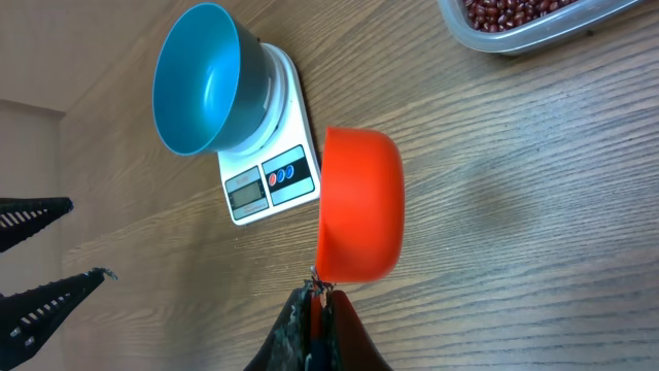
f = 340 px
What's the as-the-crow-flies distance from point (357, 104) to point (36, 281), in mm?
938 mm
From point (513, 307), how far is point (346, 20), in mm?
329 mm
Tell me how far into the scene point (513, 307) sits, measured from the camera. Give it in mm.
264 mm
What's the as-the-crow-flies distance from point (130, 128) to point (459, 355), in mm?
692 mm
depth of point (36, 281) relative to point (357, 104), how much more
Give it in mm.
458 mm
